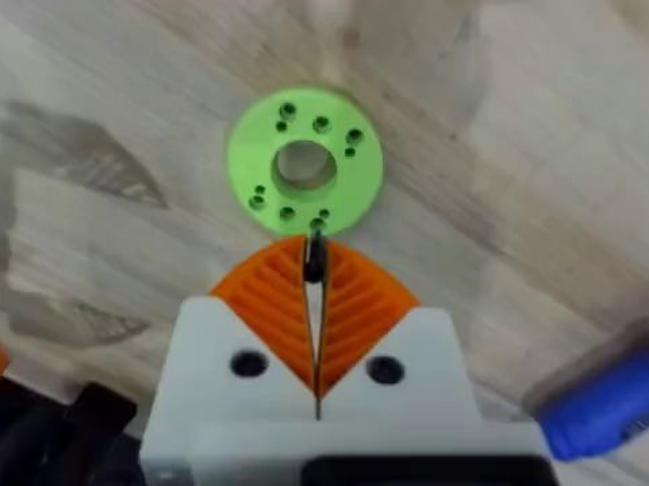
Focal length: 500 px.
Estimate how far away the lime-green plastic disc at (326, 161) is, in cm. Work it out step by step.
True size ≈ 8.6 cm
Edges: (227, 161), (381, 161)
Apparent size = 381 - 227 = 154 px
Depth = focal length × true size / apparent size = 500 × 8.6 / 154 = 27.9 cm
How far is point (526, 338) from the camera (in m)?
0.36
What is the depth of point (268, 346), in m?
0.15
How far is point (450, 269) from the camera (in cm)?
33.1
